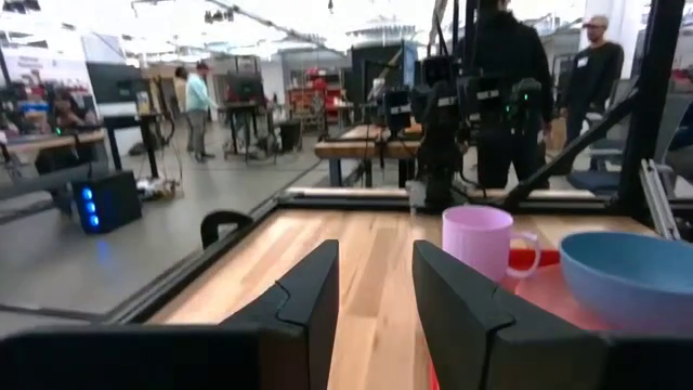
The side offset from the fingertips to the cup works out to 15.2 centimeters to the right.
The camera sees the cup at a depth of 47.2 centimeters.
